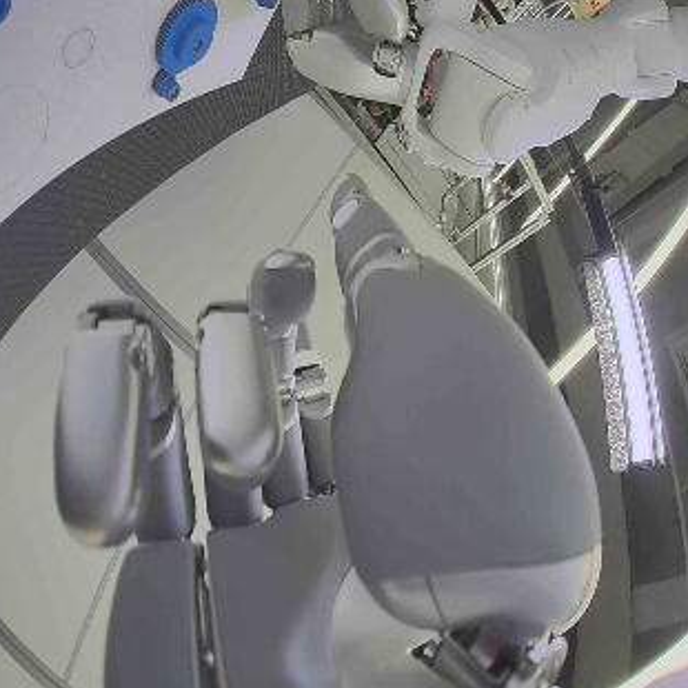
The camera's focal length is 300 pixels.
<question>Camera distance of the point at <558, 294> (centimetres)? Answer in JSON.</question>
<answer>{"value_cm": 244.7}</answer>
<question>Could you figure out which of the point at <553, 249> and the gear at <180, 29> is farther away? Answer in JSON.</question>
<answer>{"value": "point at <553, 249>"}</answer>
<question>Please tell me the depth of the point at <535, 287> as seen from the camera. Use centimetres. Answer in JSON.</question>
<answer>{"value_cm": 267.7}</answer>
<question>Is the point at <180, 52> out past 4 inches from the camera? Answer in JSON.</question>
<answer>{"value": true}</answer>
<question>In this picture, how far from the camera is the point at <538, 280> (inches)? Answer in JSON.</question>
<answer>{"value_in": 105.1}</answer>
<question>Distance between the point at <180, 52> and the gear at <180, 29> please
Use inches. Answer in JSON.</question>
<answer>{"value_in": 0.6}</answer>
